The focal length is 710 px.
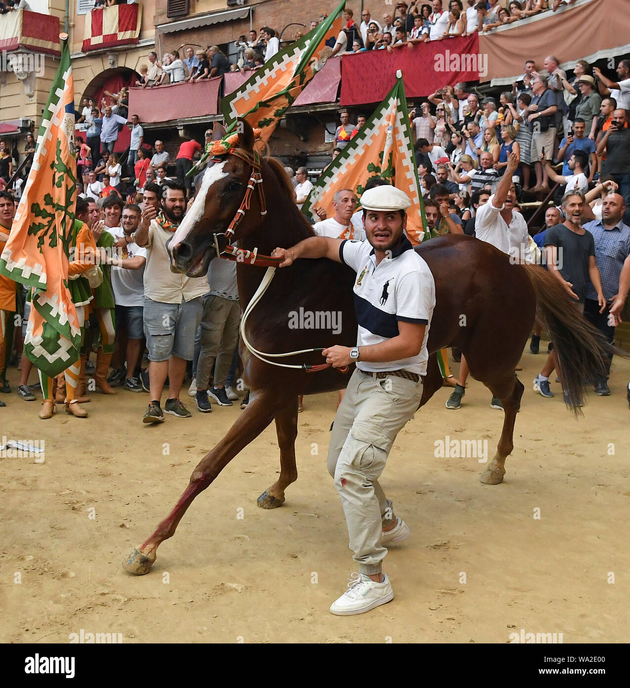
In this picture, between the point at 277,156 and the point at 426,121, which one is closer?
the point at 426,121

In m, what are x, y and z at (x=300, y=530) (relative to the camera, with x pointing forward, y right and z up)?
(4.41, -0.09, -1.16)

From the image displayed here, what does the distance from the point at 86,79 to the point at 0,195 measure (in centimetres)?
2357

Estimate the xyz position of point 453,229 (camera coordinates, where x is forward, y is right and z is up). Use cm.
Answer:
(845, 166, 137)

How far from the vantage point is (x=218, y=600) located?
3457 millimetres

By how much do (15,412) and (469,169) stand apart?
28.6 ft

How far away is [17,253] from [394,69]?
41.4 feet

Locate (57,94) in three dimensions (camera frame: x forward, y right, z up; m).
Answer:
(6.11, -2.23, 2.16)

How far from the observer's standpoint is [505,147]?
12.2 meters

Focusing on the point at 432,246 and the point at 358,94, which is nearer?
the point at 432,246

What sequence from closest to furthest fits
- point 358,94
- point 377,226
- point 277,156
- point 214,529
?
point 377,226
point 214,529
point 358,94
point 277,156

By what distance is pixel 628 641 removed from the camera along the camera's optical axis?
3082 millimetres

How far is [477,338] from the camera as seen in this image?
4.88m

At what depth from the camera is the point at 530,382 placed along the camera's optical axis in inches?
339

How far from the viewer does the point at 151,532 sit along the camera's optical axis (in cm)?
429

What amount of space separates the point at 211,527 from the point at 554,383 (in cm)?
560

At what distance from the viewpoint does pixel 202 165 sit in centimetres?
409

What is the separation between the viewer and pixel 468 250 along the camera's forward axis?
489cm

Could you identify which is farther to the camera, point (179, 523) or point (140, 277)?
point (140, 277)

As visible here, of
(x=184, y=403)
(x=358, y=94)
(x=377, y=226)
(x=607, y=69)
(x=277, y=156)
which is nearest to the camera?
(x=377, y=226)

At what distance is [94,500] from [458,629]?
269 centimetres

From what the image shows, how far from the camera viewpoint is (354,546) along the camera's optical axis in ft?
11.2

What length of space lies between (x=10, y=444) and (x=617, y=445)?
518cm
